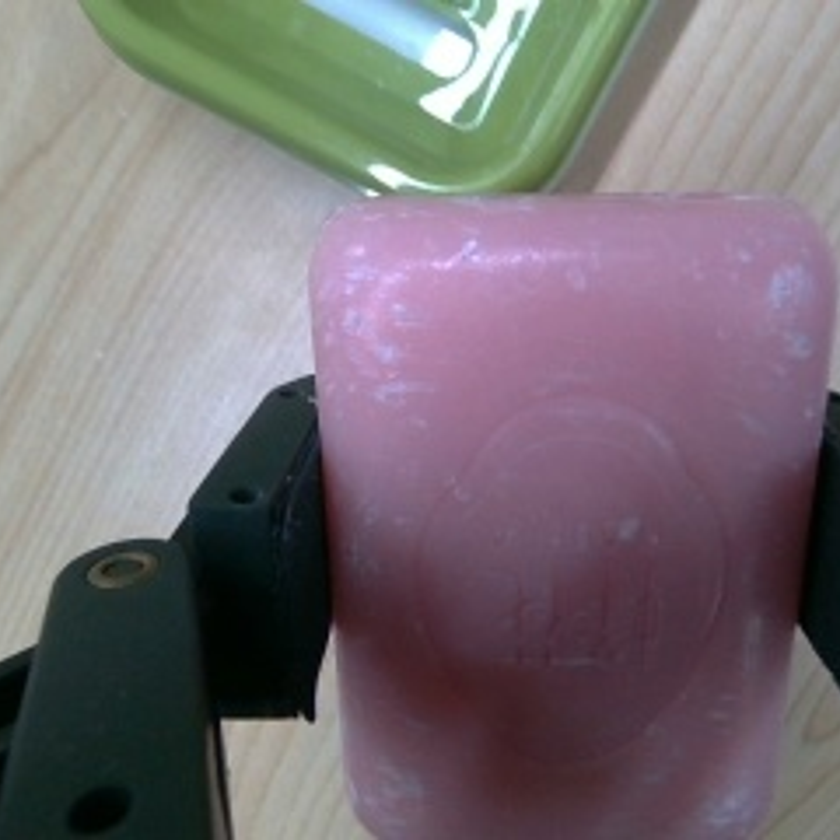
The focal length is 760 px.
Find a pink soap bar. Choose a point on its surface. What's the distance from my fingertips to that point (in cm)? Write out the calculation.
Where the fingertips would meet: pixel (545, 463), depth ≈ 11.2 cm
Pink soap bar: pixel (572, 341), depth ≈ 7.2 cm
Ahead = object depth - fingertip depth = 7.2 - 11.2 = -4.0 cm
Right of the fingertips ≈ -0.1 cm
Down from the fingertips ≈ -1.4 cm
Distance = sqrt(ahead^2 + right^2 + down^2) = sqrt((-4.0)^2 + (-0.1)^2 + (-1.4)^2) = 4.2 cm
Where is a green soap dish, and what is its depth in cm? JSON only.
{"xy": [432, 96], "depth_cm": 14.7}
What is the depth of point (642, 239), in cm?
7.2
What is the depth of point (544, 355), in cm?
7.3
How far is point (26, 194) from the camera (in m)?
0.17
